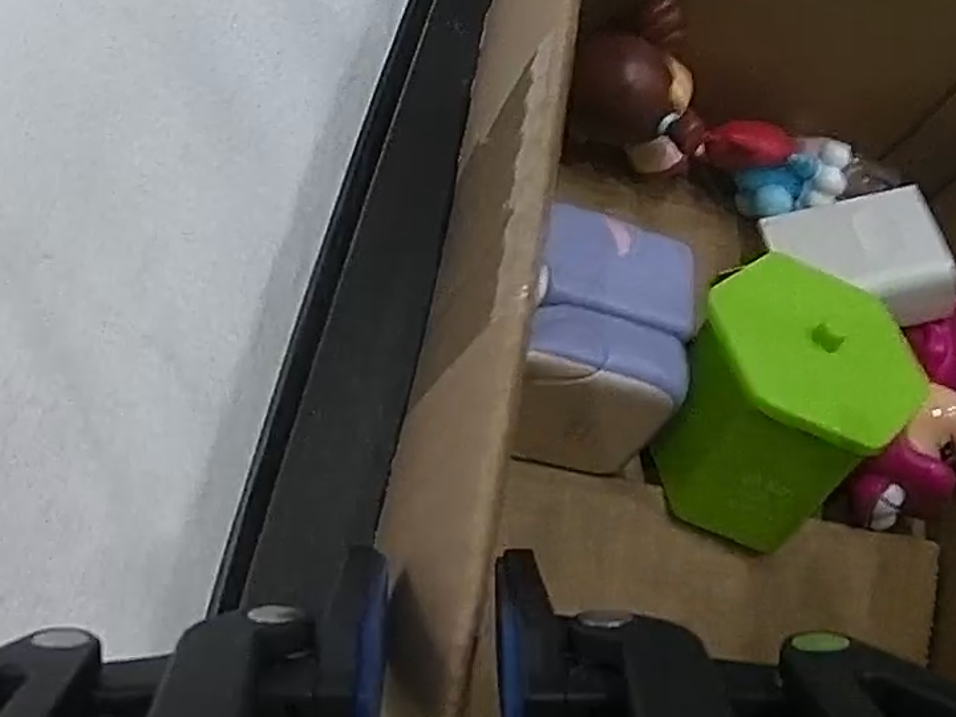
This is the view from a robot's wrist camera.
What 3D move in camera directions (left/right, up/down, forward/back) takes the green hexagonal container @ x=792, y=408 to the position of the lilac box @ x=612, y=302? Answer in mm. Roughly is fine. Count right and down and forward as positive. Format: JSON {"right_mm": -34, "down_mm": -21, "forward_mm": 13}
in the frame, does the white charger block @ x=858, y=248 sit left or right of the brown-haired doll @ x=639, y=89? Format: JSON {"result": "right"}
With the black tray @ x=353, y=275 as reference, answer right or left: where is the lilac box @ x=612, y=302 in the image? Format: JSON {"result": "right"}
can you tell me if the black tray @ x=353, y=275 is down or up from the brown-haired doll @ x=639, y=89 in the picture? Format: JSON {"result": "down"}
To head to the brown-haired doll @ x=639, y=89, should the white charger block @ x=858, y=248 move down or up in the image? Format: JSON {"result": "up"}
